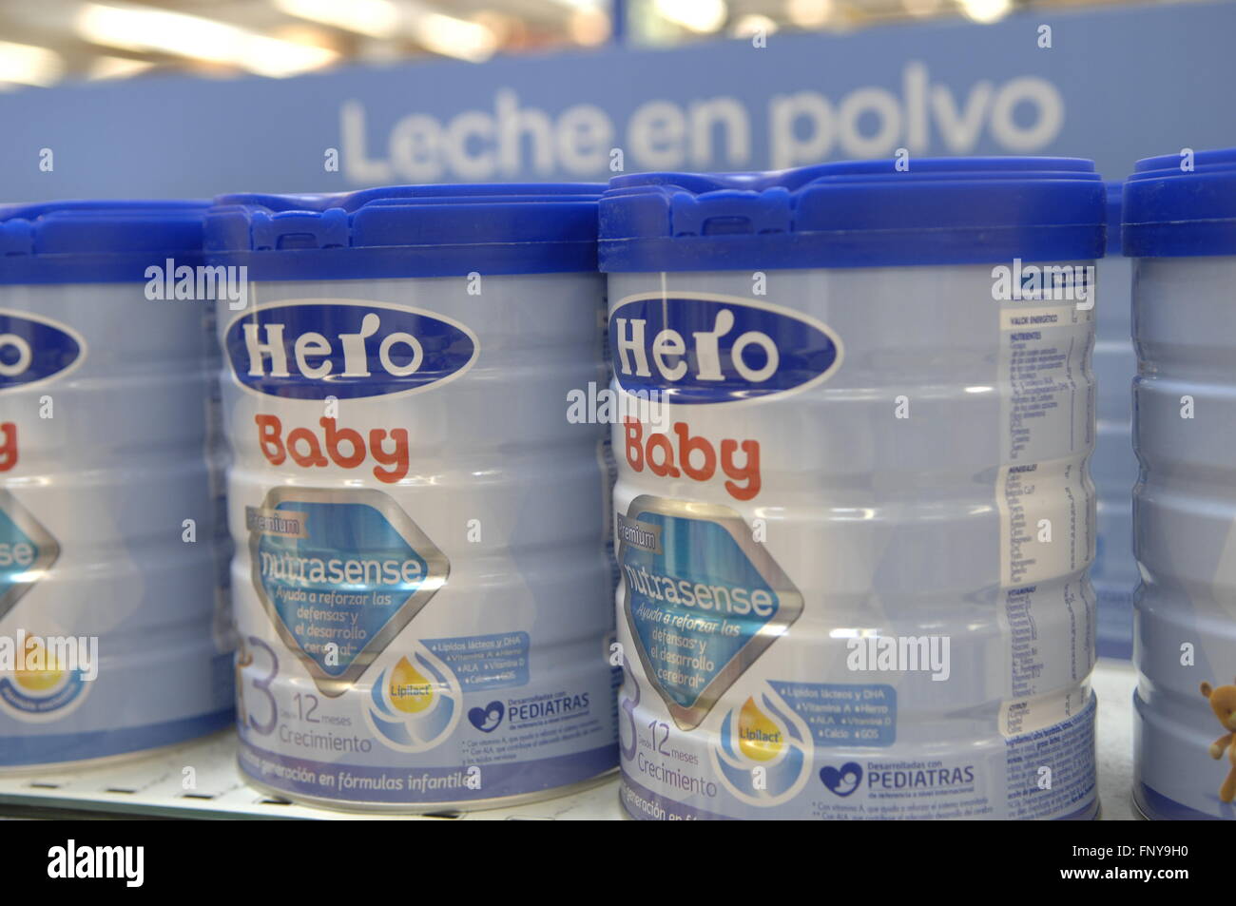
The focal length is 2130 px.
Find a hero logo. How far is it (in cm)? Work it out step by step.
Position in the image: (346, 349)
Edge pixels: (227, 349), (477, 351)
Span in the image = √((477 − 227)² + (351 − 349)²) = 250 px
True span ≈ 7.0 cm
Depth = focal length × true span / span in the image = 2130 × 7.0 / 250 = 59.6 cm
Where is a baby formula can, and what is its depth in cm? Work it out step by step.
Position in the image: (858, 490)
Edge pixels: (853, 816), (858, 163)
Span in the image = √((858 − 853)² + (816 − 163)²) = 653 px
True span ≈ 17.1 cm
Depth = focal length × true span / span in the image = 2130 × 17.1 / 653 = 55.8 cm
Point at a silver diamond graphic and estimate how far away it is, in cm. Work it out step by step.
Position in the image: (757, 641)
Edge pixels: (707, 715), (712, 505)
Span in the image = √((712 − 707)² + (715 − 505)²) = 210 px
True span ≈ 5.6 cm
Depth = focal length × true span / span in the image = 2130 × 5.6 / 210 = 56.8 cm
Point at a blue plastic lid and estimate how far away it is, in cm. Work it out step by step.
Position in the image: (857, 217)
Edge pixels: (601, 223), (1105, 202)
Span in the image = √((1105 − 601)² + (223 − 202)²) = 504 px
True span ≈ 13.0 cm
Depth = focal length × true span / span in the image = 2130 × 13.0 / 504 = 54.9 cm
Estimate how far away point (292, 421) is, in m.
0.61
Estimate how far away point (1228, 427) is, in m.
0.55
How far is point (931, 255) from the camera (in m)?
0.54
